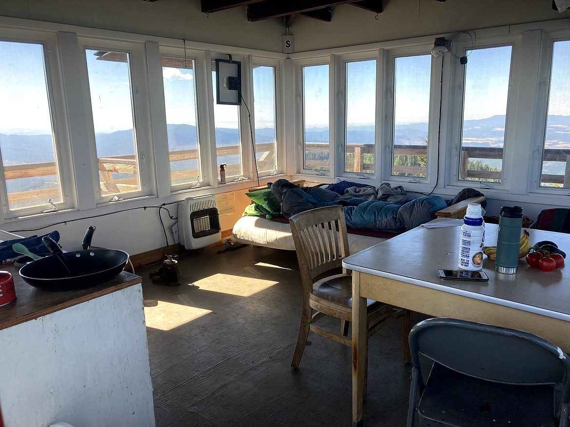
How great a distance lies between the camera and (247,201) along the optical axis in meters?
5.62

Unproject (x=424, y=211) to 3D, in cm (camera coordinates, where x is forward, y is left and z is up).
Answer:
(388, -121, 2)

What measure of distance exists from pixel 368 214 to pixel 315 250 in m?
1.64

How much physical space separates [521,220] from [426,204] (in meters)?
2.27

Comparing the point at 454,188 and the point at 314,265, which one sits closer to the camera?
the point at 314,265

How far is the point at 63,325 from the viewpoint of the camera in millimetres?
1570

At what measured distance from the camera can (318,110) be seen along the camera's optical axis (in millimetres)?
5852

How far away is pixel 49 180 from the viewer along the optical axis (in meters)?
3.95

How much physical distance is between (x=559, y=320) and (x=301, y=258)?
1261 millimetres

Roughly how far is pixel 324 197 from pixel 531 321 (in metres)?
3.28

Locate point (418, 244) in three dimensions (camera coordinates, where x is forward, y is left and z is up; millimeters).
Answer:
(2184, -654, -152)

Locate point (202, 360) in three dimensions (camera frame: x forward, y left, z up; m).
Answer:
(2.78, 0.51, -0.92)

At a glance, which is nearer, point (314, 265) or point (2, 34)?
point (314, 265)

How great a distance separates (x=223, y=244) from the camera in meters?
5.31

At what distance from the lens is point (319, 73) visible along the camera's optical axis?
577 centimetres

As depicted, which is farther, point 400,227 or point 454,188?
point 454,188

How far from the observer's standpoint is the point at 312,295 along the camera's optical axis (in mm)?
2441

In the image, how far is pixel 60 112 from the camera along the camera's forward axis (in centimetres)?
392

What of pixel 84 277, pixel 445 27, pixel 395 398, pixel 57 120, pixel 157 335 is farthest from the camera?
pixel 445 27

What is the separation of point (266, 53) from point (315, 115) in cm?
99

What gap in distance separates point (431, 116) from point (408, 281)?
141 inches

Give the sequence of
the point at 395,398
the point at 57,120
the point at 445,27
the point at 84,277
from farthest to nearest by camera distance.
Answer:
the point at 445,27 → the point at 57,120 → the point at 395,398 → the point at 84,277

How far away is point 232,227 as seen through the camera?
5.43m
